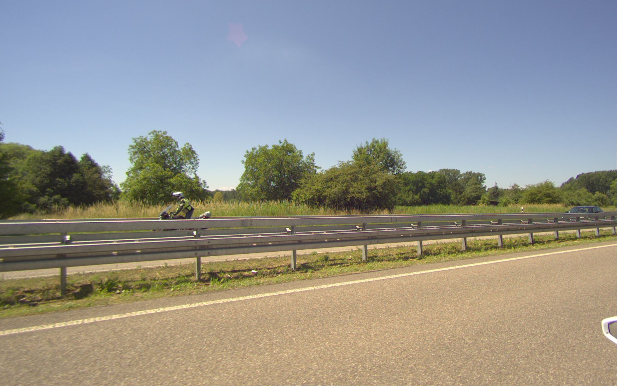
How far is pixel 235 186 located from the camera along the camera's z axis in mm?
52778

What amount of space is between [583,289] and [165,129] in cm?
5097

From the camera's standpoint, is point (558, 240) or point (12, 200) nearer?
point (558, 240)

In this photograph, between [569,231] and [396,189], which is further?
[396,189]

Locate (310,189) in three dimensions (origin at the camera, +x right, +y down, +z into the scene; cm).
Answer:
(-1, -51, 3211)

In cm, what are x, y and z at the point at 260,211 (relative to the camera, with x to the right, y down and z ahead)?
(-377, 117, 2370)

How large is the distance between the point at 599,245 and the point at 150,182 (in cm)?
4687

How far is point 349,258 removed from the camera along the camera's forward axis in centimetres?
756

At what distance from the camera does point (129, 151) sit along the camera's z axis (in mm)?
47336

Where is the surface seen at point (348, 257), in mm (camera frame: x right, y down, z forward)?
(937, 1478, 7853)

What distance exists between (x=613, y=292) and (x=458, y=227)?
421 cm

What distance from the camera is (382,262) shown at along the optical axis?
23.7 ft

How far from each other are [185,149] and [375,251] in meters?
47.8

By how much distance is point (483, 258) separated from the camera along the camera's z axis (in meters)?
7.92

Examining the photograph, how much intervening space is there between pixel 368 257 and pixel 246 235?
11.1 ft

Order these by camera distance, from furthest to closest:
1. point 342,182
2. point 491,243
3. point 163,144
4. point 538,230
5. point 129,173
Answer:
1. point 163,144
2. point 129,173
3. point 342,182
4. point 538,230
5. point 491,243

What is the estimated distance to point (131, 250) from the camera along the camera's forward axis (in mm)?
5111

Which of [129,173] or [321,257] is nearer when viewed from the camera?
[321,257]

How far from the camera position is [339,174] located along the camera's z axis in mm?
31000

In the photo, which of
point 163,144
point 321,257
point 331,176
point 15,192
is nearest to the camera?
point 321,257

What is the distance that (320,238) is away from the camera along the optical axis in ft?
22.6

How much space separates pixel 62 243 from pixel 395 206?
28.2m

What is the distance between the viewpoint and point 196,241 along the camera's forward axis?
562 cm
